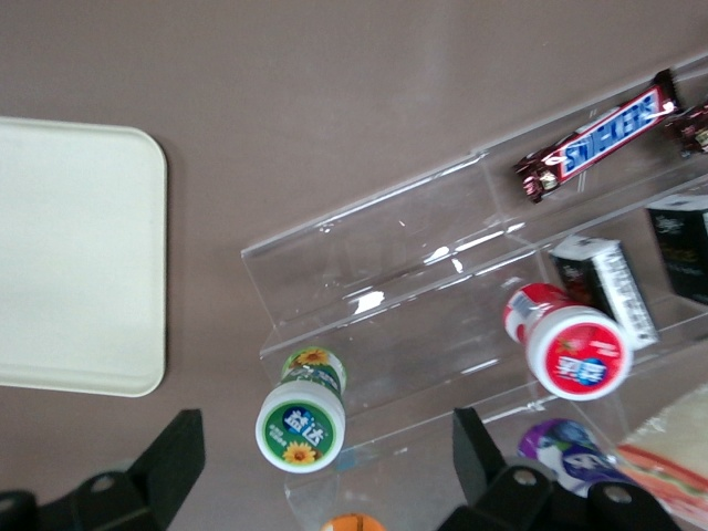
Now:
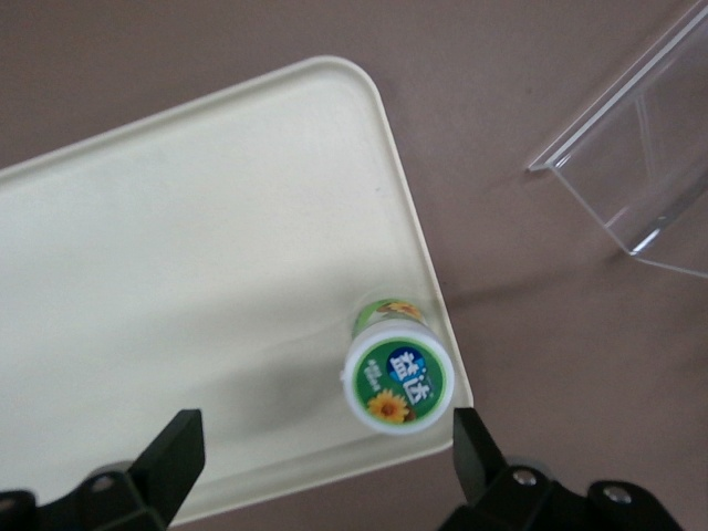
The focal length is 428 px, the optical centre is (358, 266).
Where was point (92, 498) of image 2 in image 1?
on the gripper
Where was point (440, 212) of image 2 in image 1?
[185, 252]
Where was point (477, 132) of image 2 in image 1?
[223, 213]
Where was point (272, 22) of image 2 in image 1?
[119, 92]
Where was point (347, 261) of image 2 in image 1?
[117, 259]
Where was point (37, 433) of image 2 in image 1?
out of view
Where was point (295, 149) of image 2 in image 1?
[107, 177]
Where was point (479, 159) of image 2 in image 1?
[219, 230]
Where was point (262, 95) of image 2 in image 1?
[97, 135]
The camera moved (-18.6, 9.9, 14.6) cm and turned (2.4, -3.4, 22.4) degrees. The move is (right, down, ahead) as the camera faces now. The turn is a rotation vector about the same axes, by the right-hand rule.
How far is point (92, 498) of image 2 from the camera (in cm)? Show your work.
Match in image 1: it moves with the camera, so can't triangulate
Depth by eye ≈ 9.1 cm
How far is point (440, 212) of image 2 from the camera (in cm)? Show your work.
Match in image 1: (185, 252)
Lens distortion: small
With the camera's turn undone = (185, 252) rotated by (-2.4, 3.4, -22.4) degrees = (224, 330)
Disparity in x = 224 - 440 = -216 px
Pixels from centre = 224 - 358 = -134 px
Depth = (focal length × move right - pixels from centre × move ahead) / disparity = (428 × (-18.6) - (-134) × 14.6) / (-216) = (-7960.8 - (-1956.4)) / (-216) = -6004.4 / (-216) = 27.8 cm
